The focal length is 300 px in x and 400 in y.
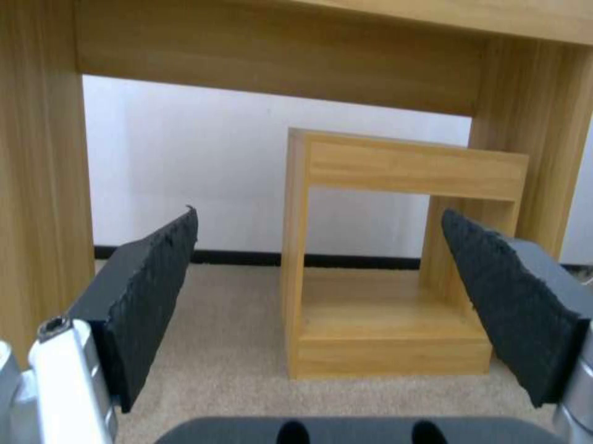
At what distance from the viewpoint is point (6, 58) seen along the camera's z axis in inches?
24.00

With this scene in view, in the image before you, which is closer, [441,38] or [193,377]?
[193,377]

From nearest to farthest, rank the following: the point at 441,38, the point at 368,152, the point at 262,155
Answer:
the point at 368,152, the point at 441,38, the point at 262,155

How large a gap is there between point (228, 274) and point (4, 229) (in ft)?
2.29

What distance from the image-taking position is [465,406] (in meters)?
0.72

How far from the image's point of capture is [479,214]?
0.84 meters

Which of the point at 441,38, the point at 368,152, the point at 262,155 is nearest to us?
the point at 368,152

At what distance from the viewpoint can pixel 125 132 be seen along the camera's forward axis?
1163 millimetres

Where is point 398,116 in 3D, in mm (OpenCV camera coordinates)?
(448, -343, 1280)

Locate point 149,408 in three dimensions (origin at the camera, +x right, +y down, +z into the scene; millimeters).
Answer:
(-321, 309, 646)

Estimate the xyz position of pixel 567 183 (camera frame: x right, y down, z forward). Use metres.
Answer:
(0.660, -0.070, 0.704)

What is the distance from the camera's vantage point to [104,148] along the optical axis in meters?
1.16

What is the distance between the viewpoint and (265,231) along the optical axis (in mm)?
1293

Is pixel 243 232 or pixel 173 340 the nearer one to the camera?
pixel 173 340

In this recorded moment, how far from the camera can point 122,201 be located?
3.946ft

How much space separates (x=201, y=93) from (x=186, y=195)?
316mm

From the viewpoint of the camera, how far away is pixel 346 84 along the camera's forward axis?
36.86 inches

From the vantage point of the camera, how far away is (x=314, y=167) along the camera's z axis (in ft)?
2.20

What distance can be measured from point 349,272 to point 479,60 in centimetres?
69.6

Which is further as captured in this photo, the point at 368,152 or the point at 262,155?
the point at 262,155

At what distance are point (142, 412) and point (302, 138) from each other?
1.904ft

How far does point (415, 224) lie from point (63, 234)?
132.0cm

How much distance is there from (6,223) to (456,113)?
4.125ft
